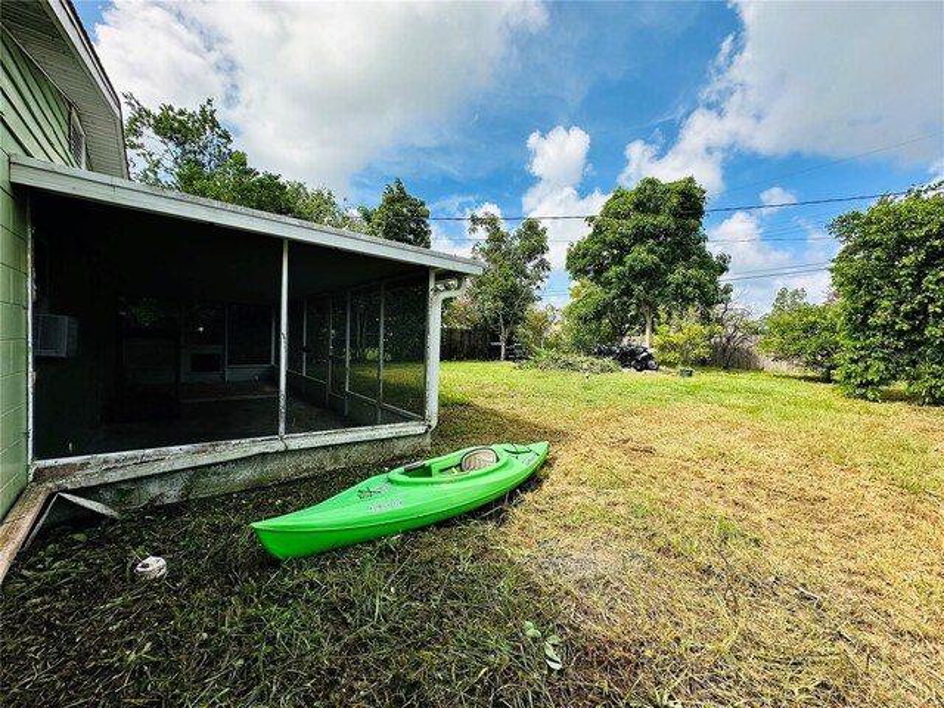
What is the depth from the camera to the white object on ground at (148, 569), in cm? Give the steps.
Edge pixels: (134, 568), (167, 568)
Real size across the view ≈ 18.2 cm
Size in the image = 167 − 134 = 33 px
Focal length ≈ 370 px
Depth = focal length × real size ÷ size in the image = 370 × 18.2 ÷ 33 = 204.1 cm
